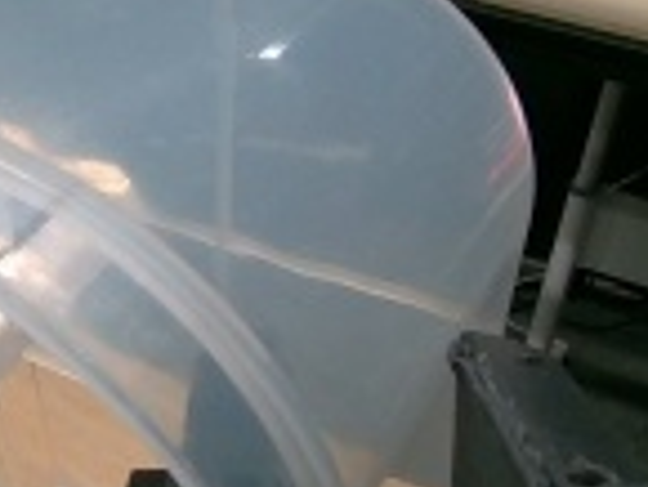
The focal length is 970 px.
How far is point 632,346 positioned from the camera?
1.980m

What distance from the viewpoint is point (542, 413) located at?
87mm

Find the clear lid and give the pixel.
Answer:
(15, 145)

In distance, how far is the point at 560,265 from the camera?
5.503 ft

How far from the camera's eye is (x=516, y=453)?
0.263 feet
